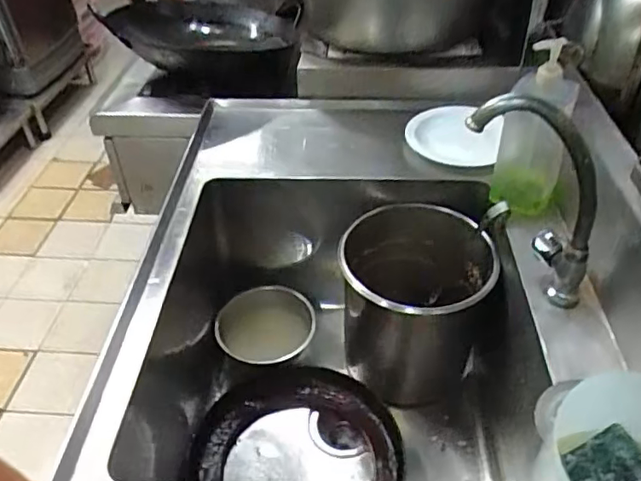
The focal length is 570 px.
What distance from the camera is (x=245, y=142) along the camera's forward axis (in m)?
1.057

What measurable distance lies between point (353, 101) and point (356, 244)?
1.003 ft

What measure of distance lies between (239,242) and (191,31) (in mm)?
675

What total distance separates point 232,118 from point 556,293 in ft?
2.328

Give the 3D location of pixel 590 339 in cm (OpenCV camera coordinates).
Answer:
(32.2, 11.9, 67.6)

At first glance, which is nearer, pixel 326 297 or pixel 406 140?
pixel 406 140

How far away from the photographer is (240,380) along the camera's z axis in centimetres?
97.4

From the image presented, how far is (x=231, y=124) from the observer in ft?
3.734

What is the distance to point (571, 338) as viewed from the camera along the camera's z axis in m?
0.692

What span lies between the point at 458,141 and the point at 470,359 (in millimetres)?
393

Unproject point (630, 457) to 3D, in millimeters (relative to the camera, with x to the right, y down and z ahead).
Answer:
(267, 187, 487)

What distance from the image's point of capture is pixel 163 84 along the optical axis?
138.1cm

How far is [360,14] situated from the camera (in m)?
1.424

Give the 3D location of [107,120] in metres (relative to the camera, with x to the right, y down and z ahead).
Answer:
(-0.450, -0.253, 1.196)

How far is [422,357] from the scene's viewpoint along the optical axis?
3.148ft

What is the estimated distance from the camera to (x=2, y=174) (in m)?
2.592

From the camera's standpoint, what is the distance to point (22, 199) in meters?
2.471

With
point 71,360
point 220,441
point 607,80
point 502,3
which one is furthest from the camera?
point 71,360

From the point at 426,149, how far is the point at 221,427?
2.001 ft

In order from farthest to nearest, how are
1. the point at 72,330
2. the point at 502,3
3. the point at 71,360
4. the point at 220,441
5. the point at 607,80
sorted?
the point at 72,330
the point at 71,360
the point at 502,3
the point at 220,441
the point at 607,80

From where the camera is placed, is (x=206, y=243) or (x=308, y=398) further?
(x=206, y=243)

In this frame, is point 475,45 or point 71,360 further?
point 71,360

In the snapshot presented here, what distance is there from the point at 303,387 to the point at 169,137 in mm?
605
